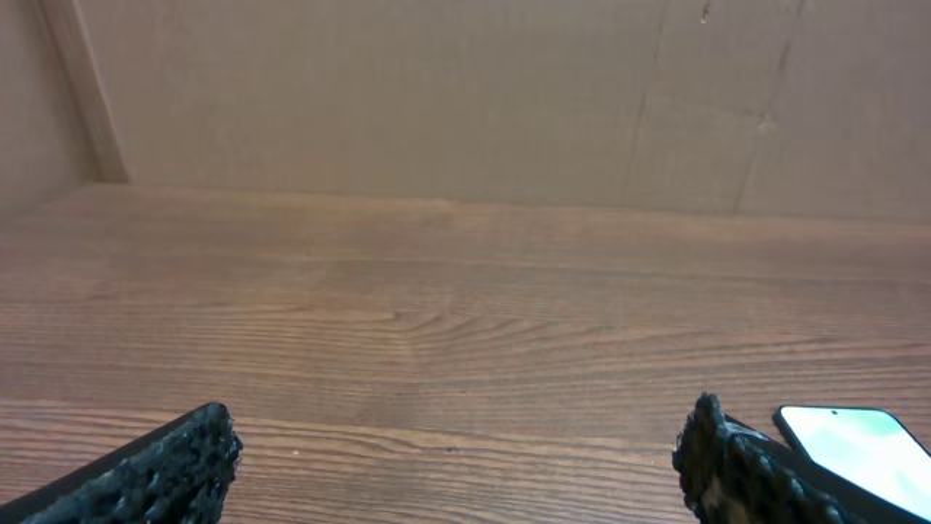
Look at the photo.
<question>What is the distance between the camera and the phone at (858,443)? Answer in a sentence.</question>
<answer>The phone at (858,443) is at a depth of 291 mm.</answer>
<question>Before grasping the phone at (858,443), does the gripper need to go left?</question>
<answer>Nope</answer>
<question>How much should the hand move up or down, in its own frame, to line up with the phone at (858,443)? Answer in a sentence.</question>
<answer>To line the gripper up with the phone at (858,443) in its own frame, it must move 157 mm down.</answer>
